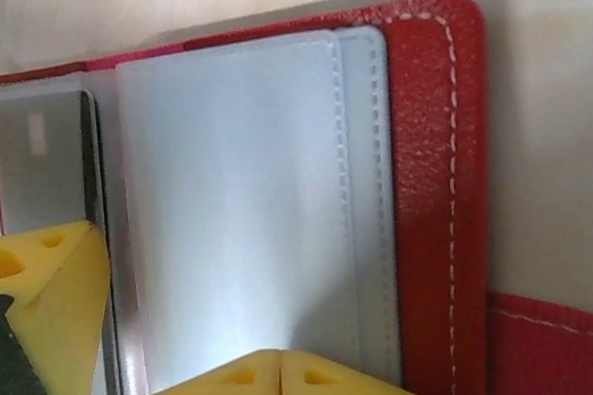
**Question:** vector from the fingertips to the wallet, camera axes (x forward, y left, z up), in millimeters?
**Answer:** (-6, 0, 35)

